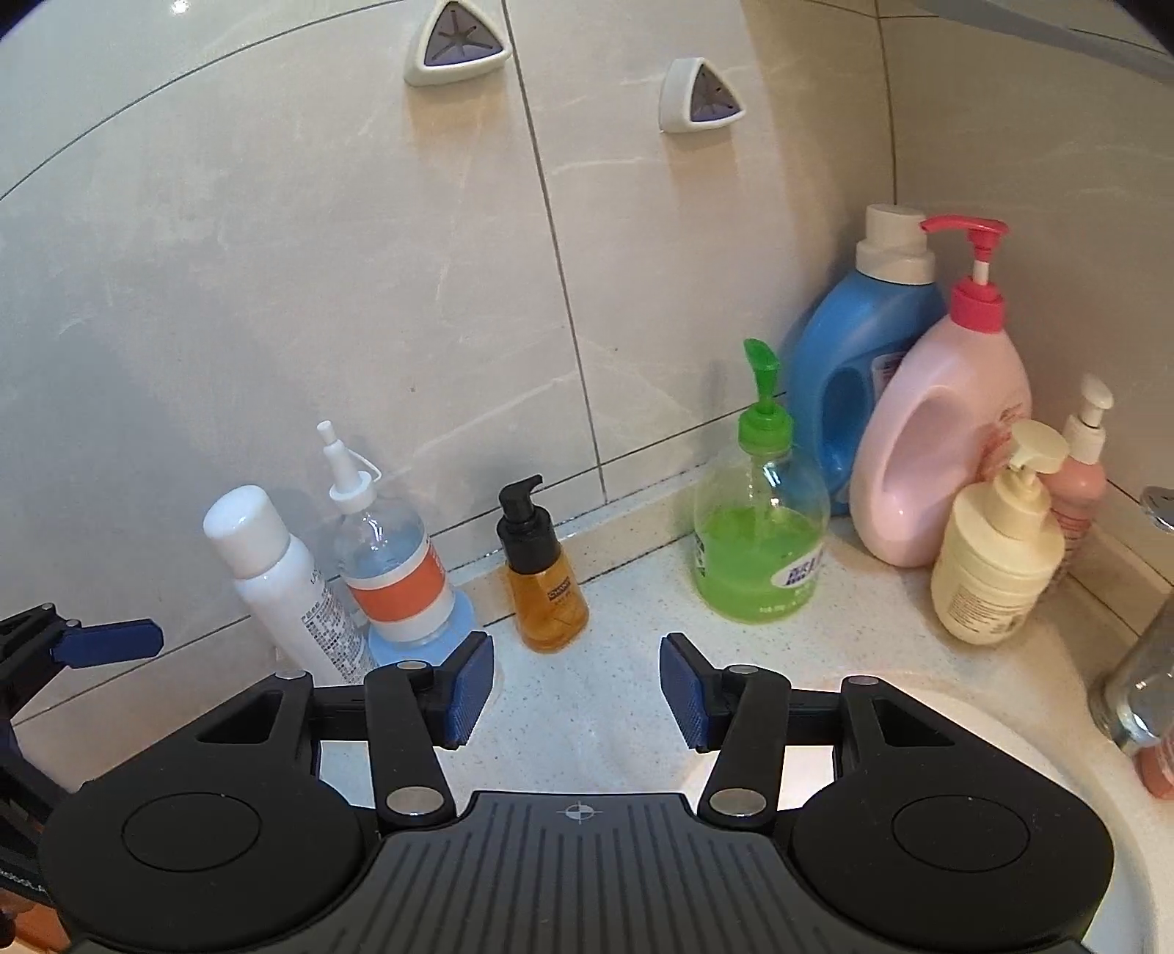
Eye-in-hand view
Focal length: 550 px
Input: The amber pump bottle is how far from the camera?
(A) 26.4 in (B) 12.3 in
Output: (B)
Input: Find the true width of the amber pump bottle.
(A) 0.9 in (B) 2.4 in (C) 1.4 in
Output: (C)
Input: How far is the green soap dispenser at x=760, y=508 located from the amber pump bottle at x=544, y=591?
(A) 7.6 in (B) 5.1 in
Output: (B)
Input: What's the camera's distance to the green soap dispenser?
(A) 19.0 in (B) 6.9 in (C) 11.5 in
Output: (C)
